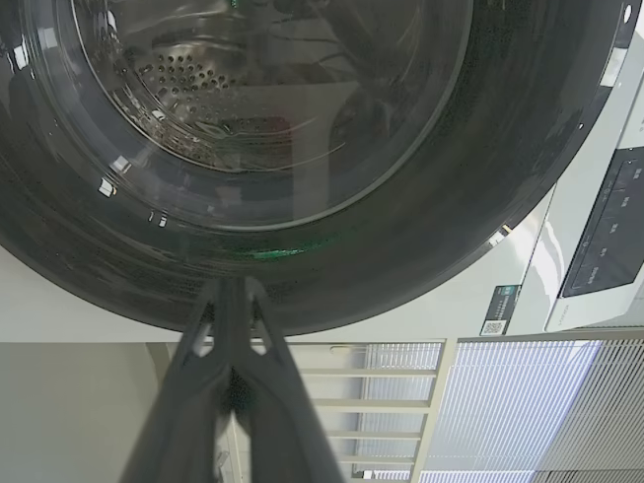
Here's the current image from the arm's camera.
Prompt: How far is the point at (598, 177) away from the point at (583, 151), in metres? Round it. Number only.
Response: 0.03

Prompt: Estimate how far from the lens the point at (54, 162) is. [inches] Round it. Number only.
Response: 13

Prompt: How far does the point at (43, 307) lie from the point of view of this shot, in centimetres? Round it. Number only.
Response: 44

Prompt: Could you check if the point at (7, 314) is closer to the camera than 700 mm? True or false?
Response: True

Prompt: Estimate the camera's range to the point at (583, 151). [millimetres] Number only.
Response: 393

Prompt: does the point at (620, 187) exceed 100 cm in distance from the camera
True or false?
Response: False

